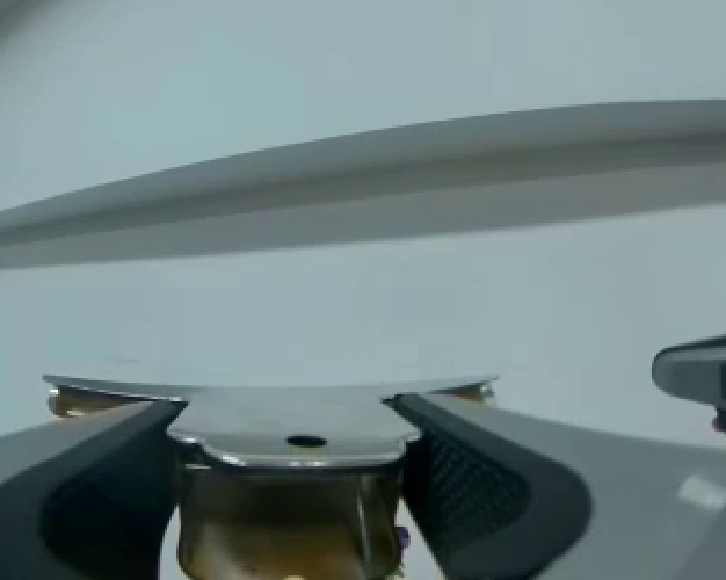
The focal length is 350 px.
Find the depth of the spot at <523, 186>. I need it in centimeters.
~66.3 cm
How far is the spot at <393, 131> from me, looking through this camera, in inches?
~21.8 in
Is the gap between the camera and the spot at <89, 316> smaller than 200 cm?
Yes
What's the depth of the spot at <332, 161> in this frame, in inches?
~25.4 in
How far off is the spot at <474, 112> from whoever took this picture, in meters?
~0.530 m
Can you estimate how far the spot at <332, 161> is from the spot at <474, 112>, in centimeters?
~27.4 cm
